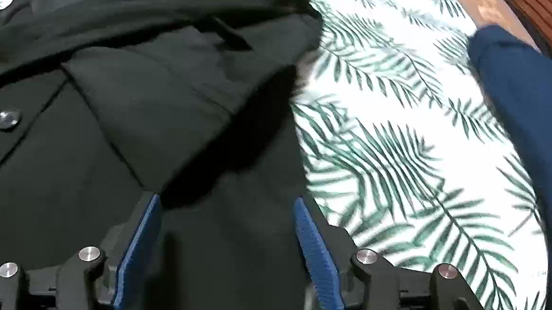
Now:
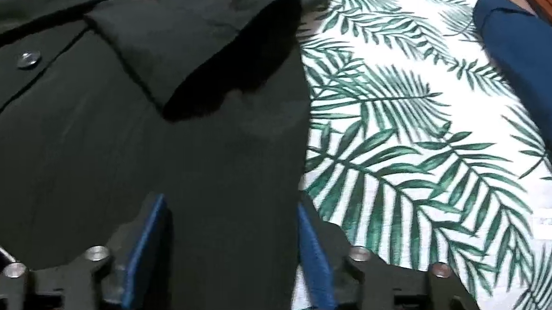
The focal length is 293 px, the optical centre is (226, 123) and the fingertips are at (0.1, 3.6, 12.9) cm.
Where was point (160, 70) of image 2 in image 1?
[147, 157]
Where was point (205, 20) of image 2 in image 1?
[195, 89]
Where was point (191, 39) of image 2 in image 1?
[180, 118]
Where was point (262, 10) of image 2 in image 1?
[257, 88]
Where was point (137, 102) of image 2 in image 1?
[127, 184]
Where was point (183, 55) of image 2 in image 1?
[172, 142]
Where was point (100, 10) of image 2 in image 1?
[79, 62]
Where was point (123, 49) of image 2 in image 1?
[105, 124]
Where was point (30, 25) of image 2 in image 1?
[8, 75]
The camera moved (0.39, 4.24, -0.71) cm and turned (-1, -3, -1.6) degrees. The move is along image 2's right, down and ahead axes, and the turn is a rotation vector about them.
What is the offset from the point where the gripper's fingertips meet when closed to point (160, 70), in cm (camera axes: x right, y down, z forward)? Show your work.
In image 1: (147, 157)
Lens distortion: small
Corrected for the turn = (147, 157) rotated by (1, 3, 1.6) degrees = (163, 149)
Shift in y = 149 − 70 = 79 px
Pixels from centre = 149 − 123 = 26 px
Depth = (focal length × move down − pixels from centre × move ahead) / shift = (293 × 4.24 − 26 × (-0.71)) / 79 = (1242.32 − (-18.46)) / 79 = 1260.78 / 79 = 16.0 cm
Right of the camera ≈ -3.7 cm
Down from the camera ≈ -3.0 cm
From the fingertips = (right, down, depth) − fingertips = (-3.7, -3.0, 16.0) − (0.1, 3.6, 12.9) = (-3.8, -6.6, 3.1) cm
Would the fingertips close on that exact spot? no
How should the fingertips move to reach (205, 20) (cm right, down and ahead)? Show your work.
In image 1: (195, 89)
Lens distortion: too large to triangulate
Depth ≈ 18.5 cm
Right of the camera ≈ -1.4 cm
Down from the camera ≈ -6.9 cm
From the fingertips = (right, down, depth) − fingertips = (-1.4, -6.9, 18.5) − (0.1, 3.6, 12.9) = (-1.5, -10.5, 5.6) cm
Would the fingertips close on that exact spot? no
